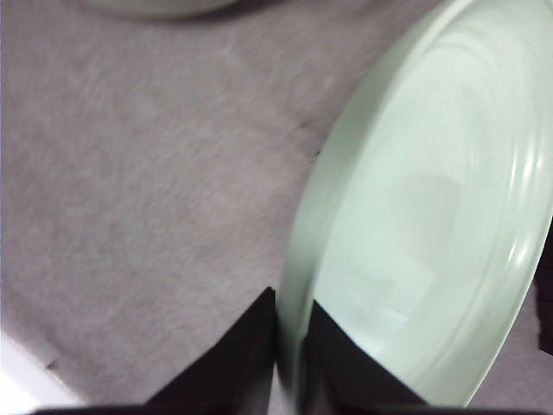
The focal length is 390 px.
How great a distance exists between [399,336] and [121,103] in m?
0.221

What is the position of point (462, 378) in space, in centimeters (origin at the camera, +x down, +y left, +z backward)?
(9.5, -9.9, -21.7)

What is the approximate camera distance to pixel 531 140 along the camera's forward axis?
0.201m

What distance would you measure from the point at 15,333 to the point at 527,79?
32.7 centimetres

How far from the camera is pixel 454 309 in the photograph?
218mm

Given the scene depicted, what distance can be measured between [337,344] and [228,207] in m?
0.208

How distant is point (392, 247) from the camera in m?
0.170

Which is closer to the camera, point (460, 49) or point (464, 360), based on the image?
point (460, 49)

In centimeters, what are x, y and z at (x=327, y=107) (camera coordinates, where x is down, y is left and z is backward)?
(-7.6, -3.3, -30.2)

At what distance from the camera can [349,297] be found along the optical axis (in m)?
0.159

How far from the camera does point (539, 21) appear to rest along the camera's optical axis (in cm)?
14.5

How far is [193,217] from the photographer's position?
0.279m

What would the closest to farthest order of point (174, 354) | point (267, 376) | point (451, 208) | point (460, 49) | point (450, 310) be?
1. point (267, 376)
2. point (460, 49)
3. point (451, 208)
4. point (450, 310)
5. point (174, 354)

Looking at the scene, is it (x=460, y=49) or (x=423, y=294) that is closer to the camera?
(x=460, y=49)

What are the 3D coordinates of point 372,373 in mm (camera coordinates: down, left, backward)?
(33, -17, -77)

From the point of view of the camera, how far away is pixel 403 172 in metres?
0.157

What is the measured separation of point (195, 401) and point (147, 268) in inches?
8.80

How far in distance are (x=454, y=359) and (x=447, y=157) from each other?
0.383 feet

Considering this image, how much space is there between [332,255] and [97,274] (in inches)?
7.57

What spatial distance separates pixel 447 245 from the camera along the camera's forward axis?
203 mm

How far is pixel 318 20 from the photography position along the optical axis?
0.294 metres

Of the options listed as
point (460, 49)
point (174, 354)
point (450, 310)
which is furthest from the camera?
point (174, 354)

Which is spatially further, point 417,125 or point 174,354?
point 174,354
